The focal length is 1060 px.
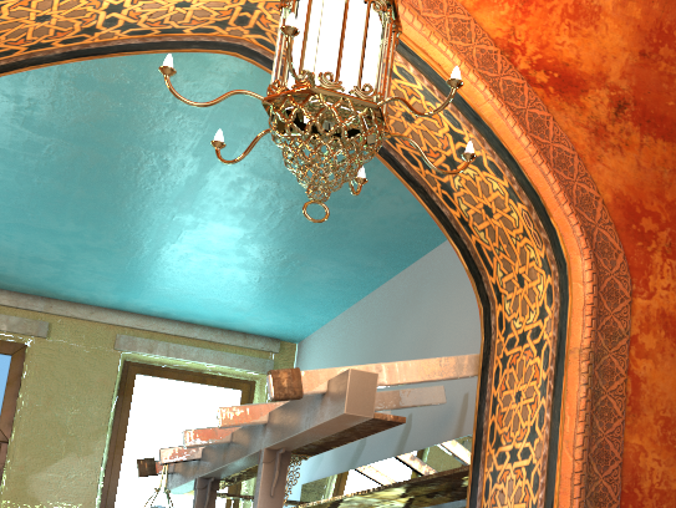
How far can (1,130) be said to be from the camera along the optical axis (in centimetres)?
821

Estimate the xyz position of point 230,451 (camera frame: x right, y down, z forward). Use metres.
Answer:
(-0.80, 1.53, 8.36)

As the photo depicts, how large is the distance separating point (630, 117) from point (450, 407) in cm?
316

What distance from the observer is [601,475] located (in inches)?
208

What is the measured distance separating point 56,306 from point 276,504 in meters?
5.87

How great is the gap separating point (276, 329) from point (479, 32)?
7367mm

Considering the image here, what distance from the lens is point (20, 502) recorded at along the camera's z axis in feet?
38.7

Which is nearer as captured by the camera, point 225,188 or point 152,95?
point 152,95

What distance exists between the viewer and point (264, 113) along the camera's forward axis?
7375mm

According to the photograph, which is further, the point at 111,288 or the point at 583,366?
the point at 111,288

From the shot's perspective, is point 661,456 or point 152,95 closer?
point 661,456

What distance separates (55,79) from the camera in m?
7.33

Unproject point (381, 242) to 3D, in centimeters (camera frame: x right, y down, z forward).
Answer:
(38, -10, 943)

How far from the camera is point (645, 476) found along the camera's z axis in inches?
212

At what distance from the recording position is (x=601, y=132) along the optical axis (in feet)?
19.3

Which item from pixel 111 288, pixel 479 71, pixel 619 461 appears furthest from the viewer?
pixel 111 288

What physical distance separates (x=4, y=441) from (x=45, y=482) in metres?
0.62

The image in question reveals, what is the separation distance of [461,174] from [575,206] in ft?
2.57

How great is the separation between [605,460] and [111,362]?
8.17 m

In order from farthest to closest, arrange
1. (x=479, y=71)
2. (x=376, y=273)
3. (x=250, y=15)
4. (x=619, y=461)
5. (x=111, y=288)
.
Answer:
(x=111, y=288), (x=376, y=273), (x=250, y=15), (x=479, y=71), (x=619, y=461)

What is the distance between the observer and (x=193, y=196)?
8957 millimetres

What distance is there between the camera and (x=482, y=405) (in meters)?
6.34

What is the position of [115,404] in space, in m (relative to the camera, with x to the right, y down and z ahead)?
(-2.45, 1.72, 12.49)
